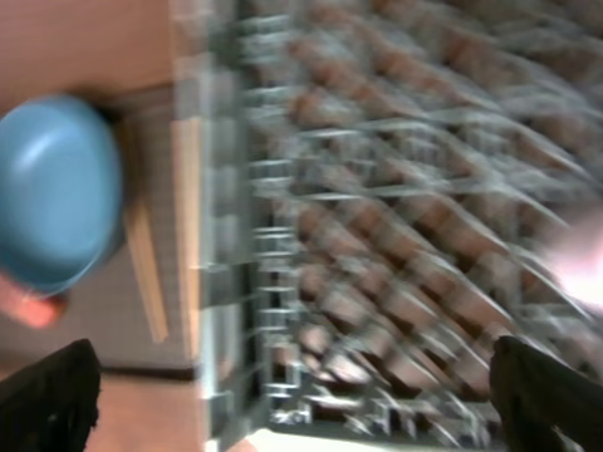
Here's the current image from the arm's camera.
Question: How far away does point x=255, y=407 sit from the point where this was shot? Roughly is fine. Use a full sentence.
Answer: From the lens, point x=255, y=407 is about 35 centimetres away.

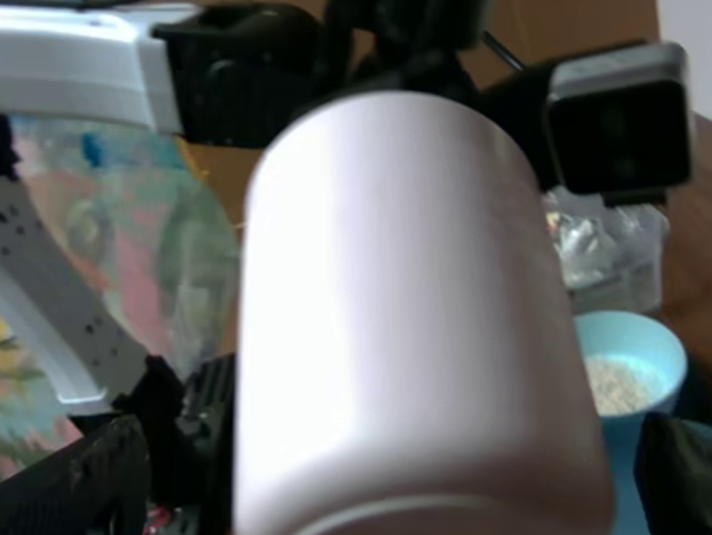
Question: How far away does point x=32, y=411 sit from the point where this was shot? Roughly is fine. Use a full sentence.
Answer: From the lens, point x=32, y=411 is about 133 centimetres away.

